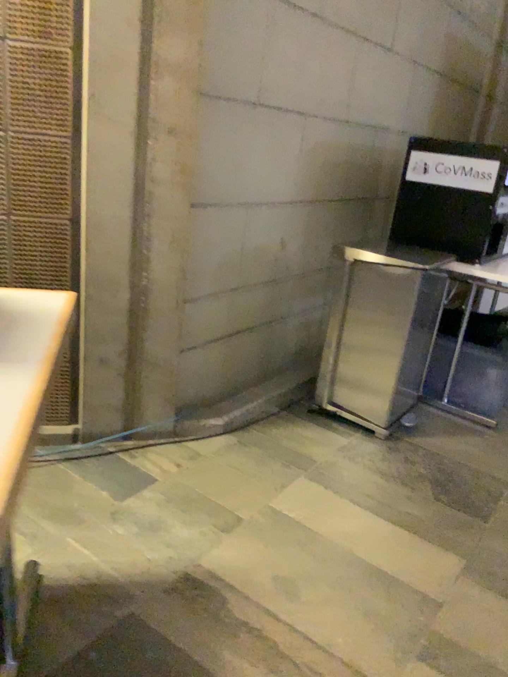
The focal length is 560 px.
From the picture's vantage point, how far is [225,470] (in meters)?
2.02

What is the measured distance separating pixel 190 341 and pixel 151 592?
1156mm

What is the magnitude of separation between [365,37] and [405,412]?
1877 mm

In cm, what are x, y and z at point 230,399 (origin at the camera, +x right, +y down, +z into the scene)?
(-10, 30, 249)

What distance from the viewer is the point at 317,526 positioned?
177 centimetres

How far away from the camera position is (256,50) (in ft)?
7.19

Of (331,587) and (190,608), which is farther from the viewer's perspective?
(331,587)

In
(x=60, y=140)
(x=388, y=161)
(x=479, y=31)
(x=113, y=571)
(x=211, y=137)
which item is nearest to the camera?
(x=113, y=571)

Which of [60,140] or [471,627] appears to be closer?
[471,627]

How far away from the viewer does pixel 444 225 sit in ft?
8.41

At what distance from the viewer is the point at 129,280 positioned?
194 centimetres

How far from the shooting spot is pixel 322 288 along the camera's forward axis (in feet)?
10.3

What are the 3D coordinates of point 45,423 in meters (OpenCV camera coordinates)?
(-0.76, 0.34, 2.05)

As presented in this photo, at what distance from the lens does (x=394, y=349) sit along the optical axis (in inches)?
89.6

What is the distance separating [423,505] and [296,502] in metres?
0.45

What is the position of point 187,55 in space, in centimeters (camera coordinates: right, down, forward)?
(-20, -86, 175)

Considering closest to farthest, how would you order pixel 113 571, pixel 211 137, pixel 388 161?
pixel 113 571 → pixel 211 137 → pixel 388 161

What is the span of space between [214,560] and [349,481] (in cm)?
66

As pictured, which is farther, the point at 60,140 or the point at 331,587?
the point at 60,140

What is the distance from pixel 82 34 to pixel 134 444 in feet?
4.49

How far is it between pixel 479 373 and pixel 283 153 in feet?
4.75

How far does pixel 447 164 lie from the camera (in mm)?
2496

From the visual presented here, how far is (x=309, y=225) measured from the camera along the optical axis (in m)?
2.91
